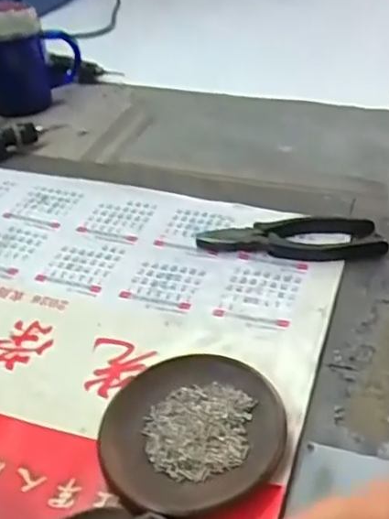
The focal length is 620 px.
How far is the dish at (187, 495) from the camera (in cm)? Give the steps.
Edges: (97, 438), (287, 438)
Real size ~ 12.1 cm
Size in pixels = 287 - 97 = 190 px
Distance = focal length * real size / size in pixels = 620 * 12.1 / 190 = 39.5 cm
